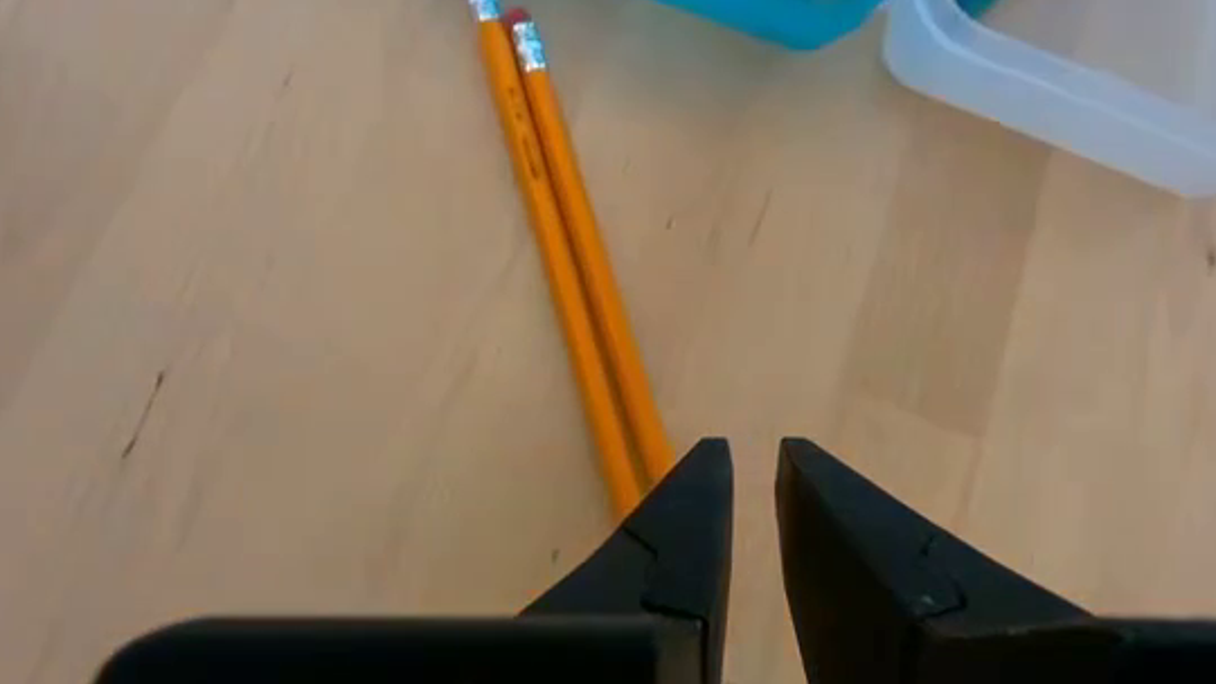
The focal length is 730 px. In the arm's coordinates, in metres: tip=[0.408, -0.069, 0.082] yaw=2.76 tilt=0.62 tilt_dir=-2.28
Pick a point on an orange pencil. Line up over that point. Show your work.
Orange pencil: at (523, 140)
Spot straight below the gripper: (649, 499)
Offset right in the picture ≈ -0.037 m
Offset up in the picture ≈ 0.093 m
Picture right, in the arm's axes = (cos(yaw), sin(yaw)) = (cos(2.76), sin(2.76)) = (-0.928, 0.372)
Picture up, in the arm's axes = (-sin(yaw), cos(yaw)) = (-0.372, -0.928)
Move = offset right · picture right + offset up · picture up = -0.037 · (-0.928, 0.372) + 0.093 · (-0.372, -0.928) = (0.000, -0.100) m
Target = tip + move = (0.408, -0.069) + (0.000, -0.100) = (0.408, -0.169) m
Distance to move = √(0.000² + (-0.100)²) = 0.100 m
Lined up before the move (within 0.02 m)? 0.100 ≥ 0.02, so no
